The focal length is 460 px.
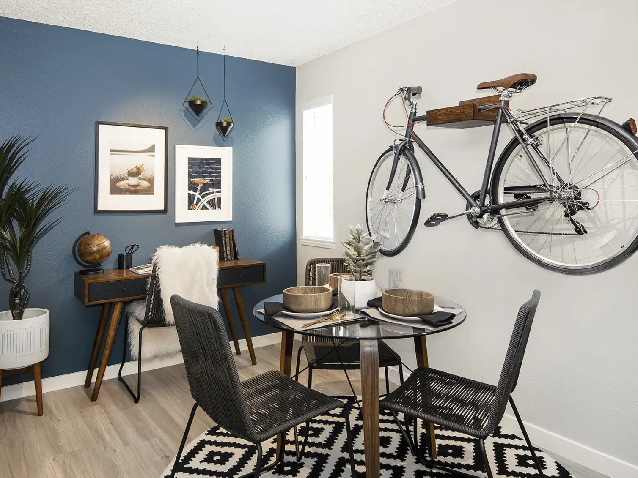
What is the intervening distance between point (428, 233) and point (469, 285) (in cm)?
44

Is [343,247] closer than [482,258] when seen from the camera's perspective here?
No

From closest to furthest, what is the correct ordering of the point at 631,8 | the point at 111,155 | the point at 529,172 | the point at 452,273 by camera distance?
the point at 631,8 < the point at 529,172 < the point at 452,273 < the point at 111,155

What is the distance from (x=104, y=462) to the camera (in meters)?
2.28

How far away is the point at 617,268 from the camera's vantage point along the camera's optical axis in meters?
2.03

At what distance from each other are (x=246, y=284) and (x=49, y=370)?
1456 mm

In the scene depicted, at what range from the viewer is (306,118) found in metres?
4.14

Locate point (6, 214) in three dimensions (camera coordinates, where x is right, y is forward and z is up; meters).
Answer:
(-1.81, 2.69, 0.14)

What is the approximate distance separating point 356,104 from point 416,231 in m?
1.15

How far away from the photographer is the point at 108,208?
11.0 feet

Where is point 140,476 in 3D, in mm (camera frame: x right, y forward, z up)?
(-834, 2156, -1111)

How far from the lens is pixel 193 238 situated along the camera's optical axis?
12.3ft

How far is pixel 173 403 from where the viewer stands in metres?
2.97

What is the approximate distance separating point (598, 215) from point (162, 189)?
2.92m

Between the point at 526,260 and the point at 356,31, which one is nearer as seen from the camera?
the point at 526,260

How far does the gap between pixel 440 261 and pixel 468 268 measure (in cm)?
22

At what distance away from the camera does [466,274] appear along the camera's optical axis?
107 inches

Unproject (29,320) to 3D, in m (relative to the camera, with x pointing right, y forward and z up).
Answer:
(-1.70, 2.72, -0.48)

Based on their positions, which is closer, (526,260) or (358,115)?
(526,260)

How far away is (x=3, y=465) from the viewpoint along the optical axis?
2253 millimetres

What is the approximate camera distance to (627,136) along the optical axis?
1883 mm

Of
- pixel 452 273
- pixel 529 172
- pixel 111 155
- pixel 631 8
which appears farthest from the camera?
pixel 111 155

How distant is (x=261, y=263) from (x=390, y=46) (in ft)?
6.16
